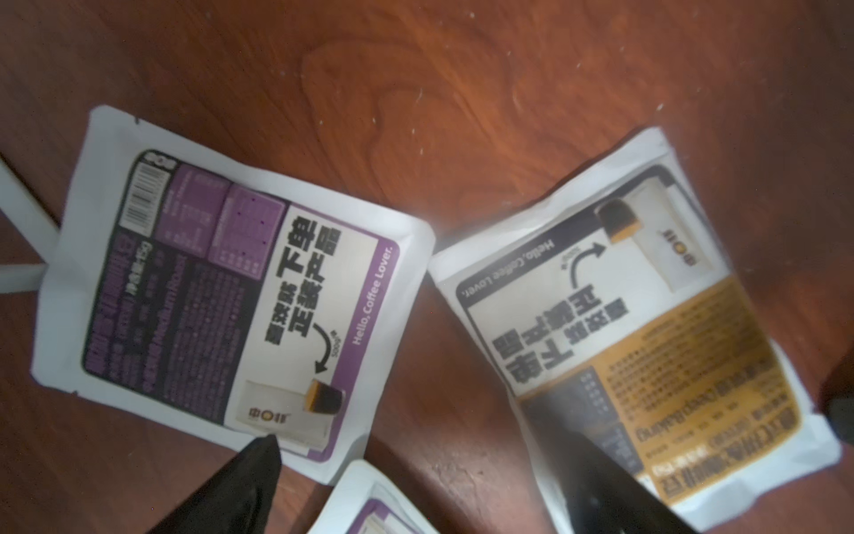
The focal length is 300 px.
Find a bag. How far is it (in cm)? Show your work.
Position in the image: (594, 293)
Edges: (519, 422), (744, 294)
Size in pixels = √((744 - 519)² + (422 - 294)²) = 259 px
Physical size ≈ 8.8 cm
Depth = focal length × physical size / size in pixels = 300 × 8.8 / 259 = 10.2 cm
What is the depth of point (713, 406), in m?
0.103
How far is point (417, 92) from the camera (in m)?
0.109
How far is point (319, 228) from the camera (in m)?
0.105
